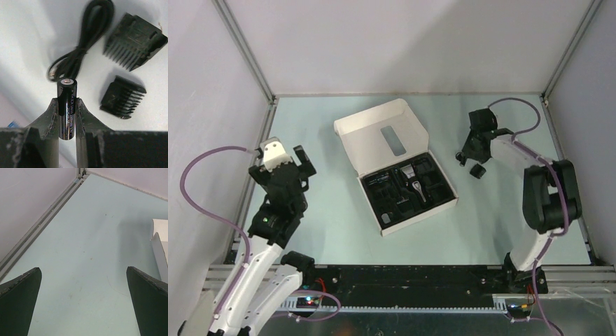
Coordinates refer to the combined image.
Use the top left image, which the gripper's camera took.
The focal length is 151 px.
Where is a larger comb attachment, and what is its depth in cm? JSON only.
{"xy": [134, 40], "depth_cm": 15.8}
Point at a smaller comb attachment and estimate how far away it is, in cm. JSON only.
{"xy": [123, 97], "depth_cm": 18.4}
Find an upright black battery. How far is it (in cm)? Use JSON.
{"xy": [67, 90], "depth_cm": 12.1}
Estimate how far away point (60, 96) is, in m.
0.125
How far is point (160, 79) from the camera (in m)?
0.177
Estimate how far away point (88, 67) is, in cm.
19.3
